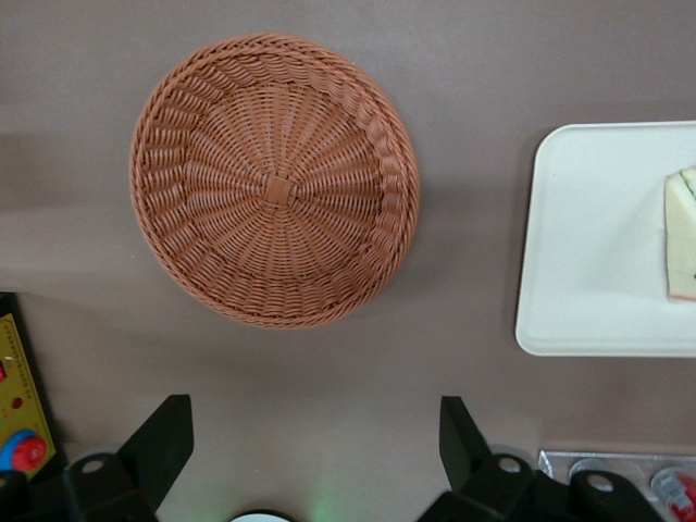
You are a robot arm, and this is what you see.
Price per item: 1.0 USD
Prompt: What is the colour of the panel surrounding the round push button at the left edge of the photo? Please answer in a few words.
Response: Yellow

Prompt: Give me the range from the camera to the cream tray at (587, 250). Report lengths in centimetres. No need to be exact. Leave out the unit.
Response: 47

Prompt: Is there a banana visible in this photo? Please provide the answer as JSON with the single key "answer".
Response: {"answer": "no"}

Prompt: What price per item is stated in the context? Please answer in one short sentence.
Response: The stated price per item is 1.0 USD.

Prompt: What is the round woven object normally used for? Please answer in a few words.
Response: Holding or serving items

